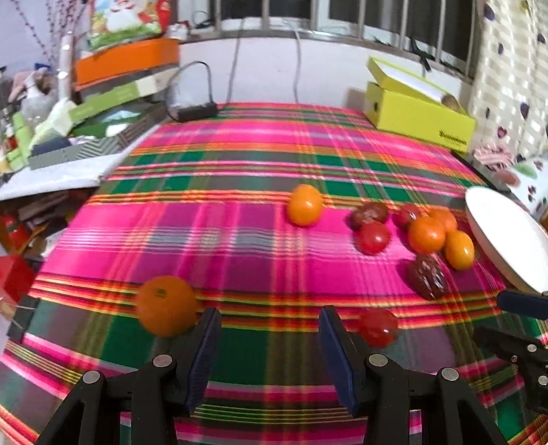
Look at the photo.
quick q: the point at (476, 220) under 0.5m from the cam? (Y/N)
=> Y
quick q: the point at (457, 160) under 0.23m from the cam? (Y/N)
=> N
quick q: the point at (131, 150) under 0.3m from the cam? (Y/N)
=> N
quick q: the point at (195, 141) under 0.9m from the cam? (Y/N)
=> Y
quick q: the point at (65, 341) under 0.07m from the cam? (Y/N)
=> N
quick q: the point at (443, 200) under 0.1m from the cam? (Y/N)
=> N
